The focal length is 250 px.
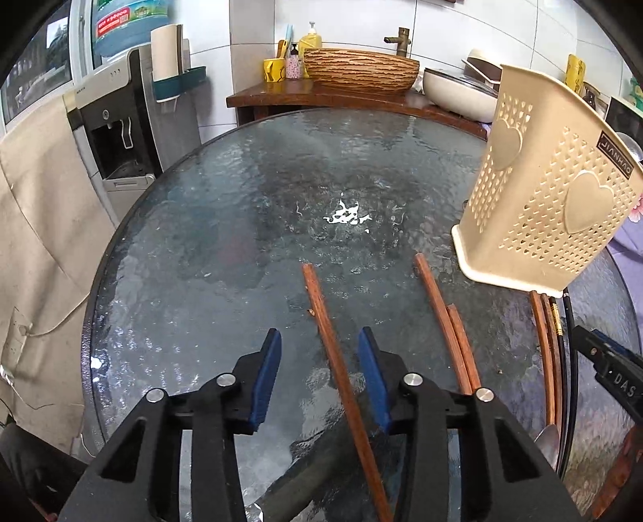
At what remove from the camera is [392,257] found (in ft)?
0.586

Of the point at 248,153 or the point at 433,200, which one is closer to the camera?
the point at 433,200

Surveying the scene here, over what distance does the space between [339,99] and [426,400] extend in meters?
0.712

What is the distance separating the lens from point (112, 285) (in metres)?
0.152

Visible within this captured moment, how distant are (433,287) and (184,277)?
177 millimetres

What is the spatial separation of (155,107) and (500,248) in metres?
0.810

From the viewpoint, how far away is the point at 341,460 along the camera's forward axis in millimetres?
95

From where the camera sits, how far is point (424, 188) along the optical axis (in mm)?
247

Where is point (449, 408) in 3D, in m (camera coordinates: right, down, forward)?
(0.042, 0.045, 0.063)

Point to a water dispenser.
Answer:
[121, 113]

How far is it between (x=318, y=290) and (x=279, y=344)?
0.049 m

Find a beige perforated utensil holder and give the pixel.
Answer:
[539, 209]

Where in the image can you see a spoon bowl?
(549, 446)

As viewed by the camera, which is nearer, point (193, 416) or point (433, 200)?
point (193, 416)

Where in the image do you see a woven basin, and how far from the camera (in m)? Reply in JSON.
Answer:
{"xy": [358, 74], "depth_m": 0.524}

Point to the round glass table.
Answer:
[249, 225]

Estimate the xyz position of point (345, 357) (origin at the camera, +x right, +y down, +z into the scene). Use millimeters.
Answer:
(14, 49, 131)

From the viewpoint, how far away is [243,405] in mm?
68

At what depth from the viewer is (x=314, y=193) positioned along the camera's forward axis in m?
0.229

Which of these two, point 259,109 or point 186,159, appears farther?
point 259,109

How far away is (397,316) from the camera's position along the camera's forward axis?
14.8cm

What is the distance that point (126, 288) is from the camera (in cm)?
15.1
